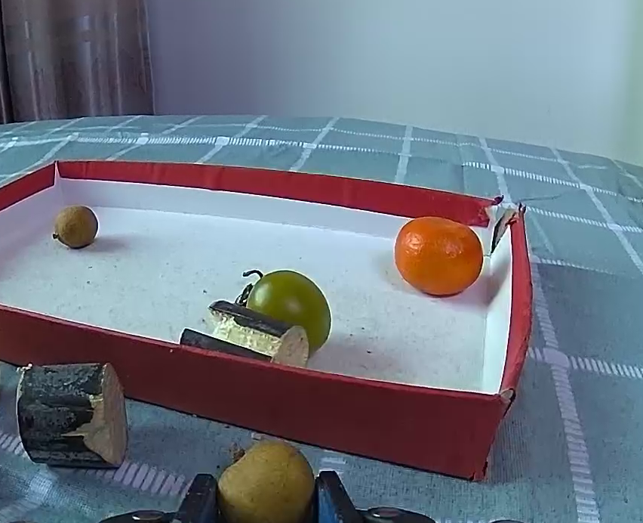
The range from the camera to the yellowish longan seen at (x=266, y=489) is 122 millimetres.
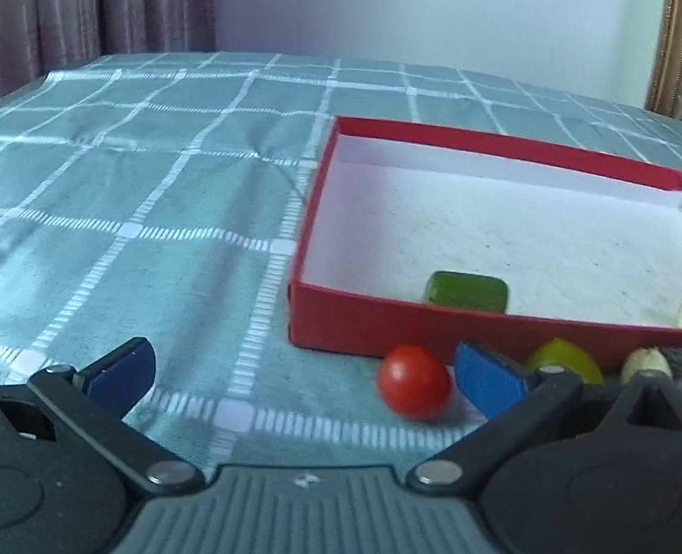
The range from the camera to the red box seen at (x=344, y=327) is 174 millimetres.
